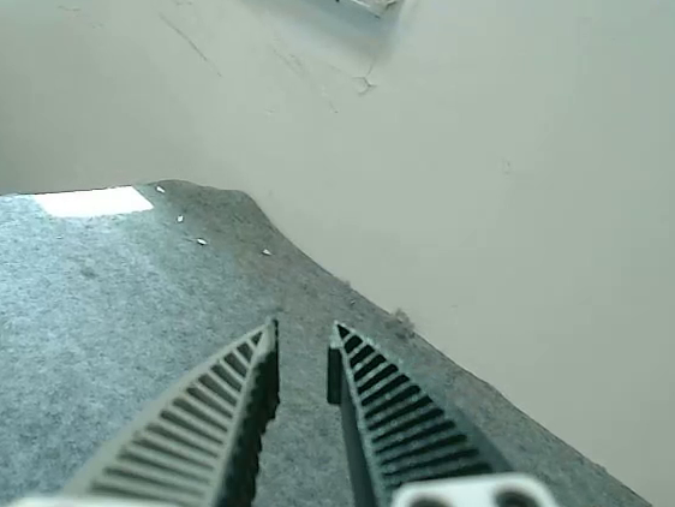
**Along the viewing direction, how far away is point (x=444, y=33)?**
47.9 cm

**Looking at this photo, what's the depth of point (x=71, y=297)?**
38.7 cm

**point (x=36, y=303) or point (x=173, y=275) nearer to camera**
Point (x=36, y=303)

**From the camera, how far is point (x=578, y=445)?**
47.6 cm

